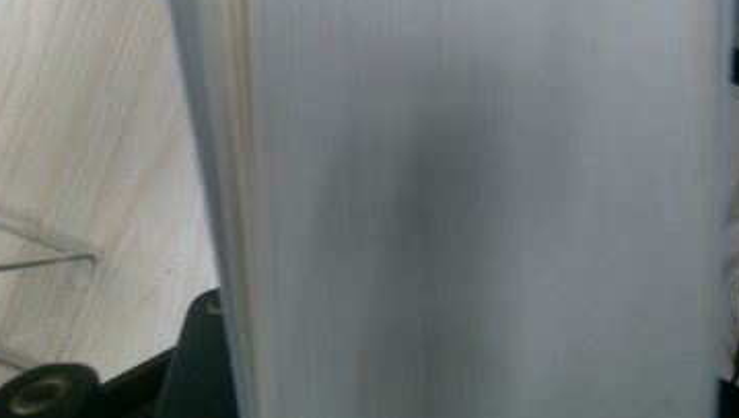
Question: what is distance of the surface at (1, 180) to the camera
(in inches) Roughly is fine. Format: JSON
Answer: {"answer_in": 10}

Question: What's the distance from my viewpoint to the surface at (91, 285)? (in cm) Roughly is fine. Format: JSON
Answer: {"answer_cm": 26}

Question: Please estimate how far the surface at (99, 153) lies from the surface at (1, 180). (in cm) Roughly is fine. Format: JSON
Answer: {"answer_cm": 6}

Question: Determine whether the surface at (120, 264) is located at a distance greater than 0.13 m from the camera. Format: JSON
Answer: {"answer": true}

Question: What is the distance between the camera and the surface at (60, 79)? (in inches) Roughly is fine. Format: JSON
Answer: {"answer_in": 11}

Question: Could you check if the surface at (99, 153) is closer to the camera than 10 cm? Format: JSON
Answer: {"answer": false}

